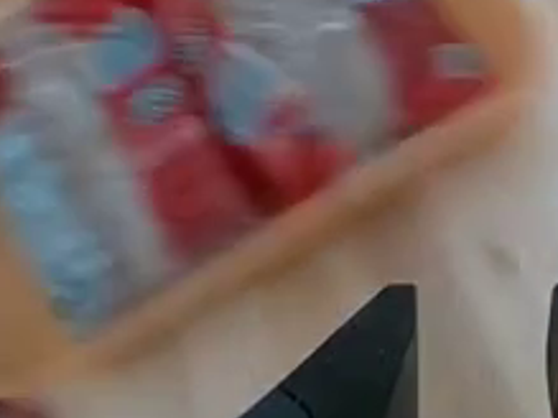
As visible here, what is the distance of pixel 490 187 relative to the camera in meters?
0.343

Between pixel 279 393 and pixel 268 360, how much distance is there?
28.7cm

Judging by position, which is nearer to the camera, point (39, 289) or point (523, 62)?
point (523, 62)

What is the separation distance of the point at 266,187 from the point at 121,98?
0.250 feet

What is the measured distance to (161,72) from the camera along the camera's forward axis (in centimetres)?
35.5

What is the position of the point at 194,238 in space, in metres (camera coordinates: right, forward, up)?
(-0.031, 0.333, -0.011)

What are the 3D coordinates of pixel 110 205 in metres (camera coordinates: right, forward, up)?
(-0.066, 0.349, 0.002)

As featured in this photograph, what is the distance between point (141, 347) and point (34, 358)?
51 millimetres

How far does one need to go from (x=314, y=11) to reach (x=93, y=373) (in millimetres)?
184

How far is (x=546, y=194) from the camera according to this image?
335 mm

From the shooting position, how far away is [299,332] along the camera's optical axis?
1.173ft

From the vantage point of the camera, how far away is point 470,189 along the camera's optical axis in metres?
0.346

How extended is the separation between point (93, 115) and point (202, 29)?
0.058 metres

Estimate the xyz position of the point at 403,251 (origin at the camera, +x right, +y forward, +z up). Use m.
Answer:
(0.054, 0.350, -0.018)

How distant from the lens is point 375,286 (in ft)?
1.151

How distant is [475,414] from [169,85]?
7.17 inches

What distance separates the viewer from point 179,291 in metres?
0.333

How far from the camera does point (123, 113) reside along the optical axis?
35.6 cm

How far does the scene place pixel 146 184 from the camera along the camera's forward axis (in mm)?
345
